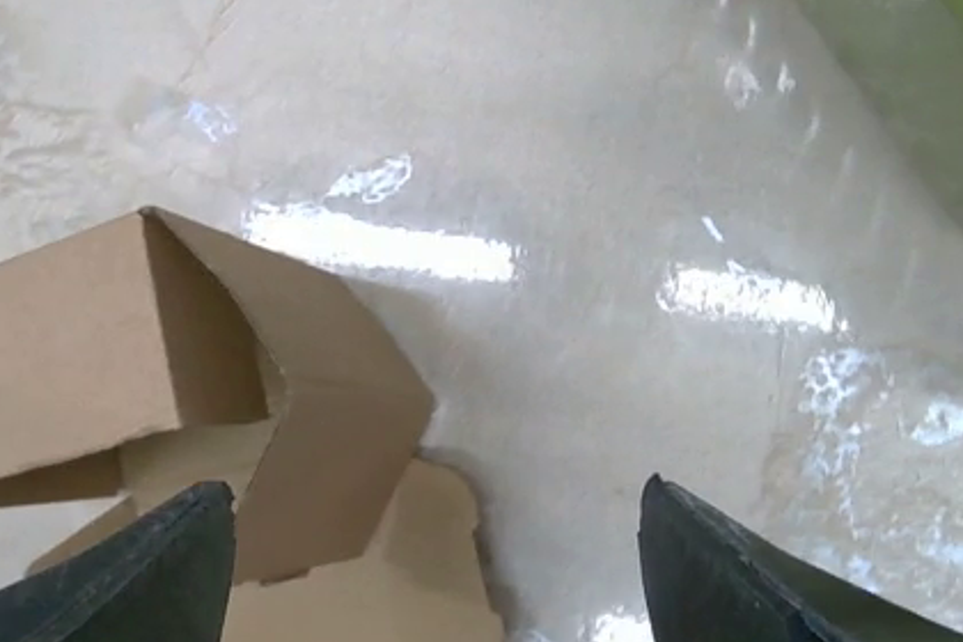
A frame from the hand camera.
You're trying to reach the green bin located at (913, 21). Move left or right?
Right
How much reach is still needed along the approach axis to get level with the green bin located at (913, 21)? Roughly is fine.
17cm
